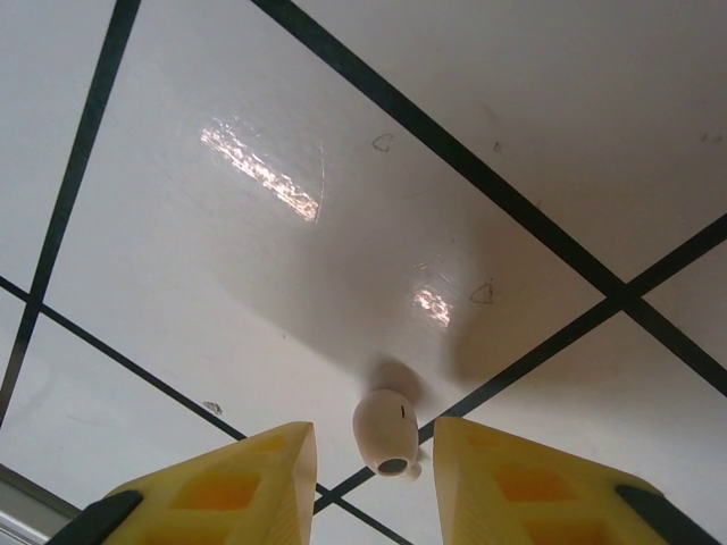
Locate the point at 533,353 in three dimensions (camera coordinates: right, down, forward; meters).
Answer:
(0.035, 0.016, 0.093)

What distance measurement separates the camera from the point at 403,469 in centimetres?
9.9

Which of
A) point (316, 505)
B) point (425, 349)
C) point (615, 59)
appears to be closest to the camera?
point (615, 59)

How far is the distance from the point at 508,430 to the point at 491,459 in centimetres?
3.8

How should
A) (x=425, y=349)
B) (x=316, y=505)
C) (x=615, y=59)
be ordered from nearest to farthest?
(x=615, y=59) < (x=425, y=349) < (x=316, y=505)

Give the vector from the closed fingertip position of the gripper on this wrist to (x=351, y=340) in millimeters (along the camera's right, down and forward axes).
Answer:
(-5, -20, 8)

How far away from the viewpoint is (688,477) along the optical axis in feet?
0.33

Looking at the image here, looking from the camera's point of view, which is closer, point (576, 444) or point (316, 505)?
point (576, 444)

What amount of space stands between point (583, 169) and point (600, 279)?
0.02 m

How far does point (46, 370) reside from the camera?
134 millimetres

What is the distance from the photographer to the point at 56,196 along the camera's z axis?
0.10 meters

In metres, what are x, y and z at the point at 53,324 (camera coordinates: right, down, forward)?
(-0.085, 0.013, 0.122)

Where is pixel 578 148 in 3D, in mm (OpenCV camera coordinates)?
(34, -21, 71)

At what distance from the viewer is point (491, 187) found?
0.253 feet

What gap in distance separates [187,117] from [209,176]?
0.037 ft

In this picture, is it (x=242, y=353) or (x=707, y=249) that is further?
(x=242, y=353)

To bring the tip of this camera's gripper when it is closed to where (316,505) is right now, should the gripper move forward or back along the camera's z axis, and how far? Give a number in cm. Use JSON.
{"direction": "forward", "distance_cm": 4.6}

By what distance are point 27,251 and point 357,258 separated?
0.276 ft

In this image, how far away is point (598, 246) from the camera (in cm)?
7.8

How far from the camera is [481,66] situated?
0.07m

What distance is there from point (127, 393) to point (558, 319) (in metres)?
0.12

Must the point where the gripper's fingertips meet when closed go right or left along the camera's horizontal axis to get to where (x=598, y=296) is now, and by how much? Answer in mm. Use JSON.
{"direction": "right", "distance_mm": 42}

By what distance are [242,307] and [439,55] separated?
0.07 meters

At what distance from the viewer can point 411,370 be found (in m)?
0.10

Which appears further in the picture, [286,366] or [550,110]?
[286,366]

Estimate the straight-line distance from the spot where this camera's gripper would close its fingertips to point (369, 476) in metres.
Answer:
0.04

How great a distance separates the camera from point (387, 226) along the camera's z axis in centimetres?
8.5
